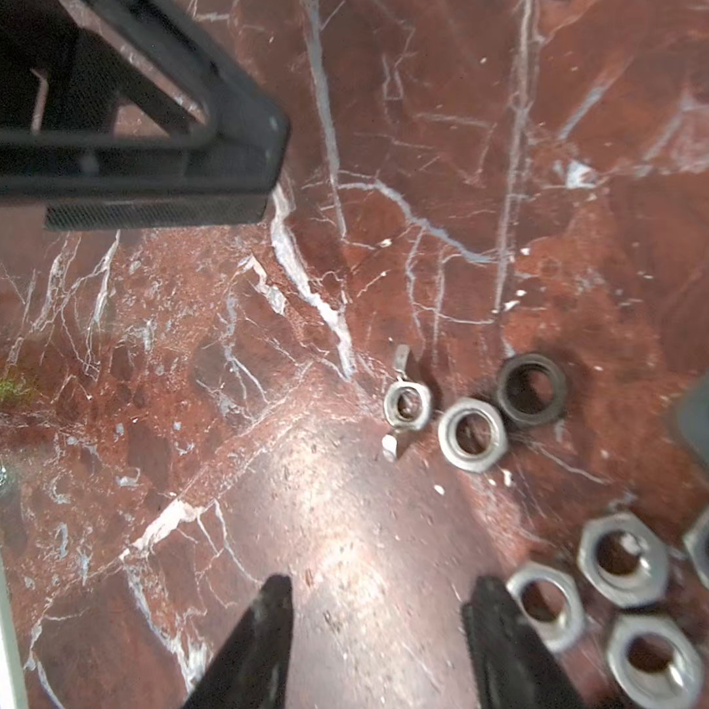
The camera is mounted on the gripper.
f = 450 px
Prompt: Figure out the distance from the fingertips to the shiny silver nut near (636, 581). I need it in cm. A rough figure will do.
Response: My estimate: 9 centimeters.

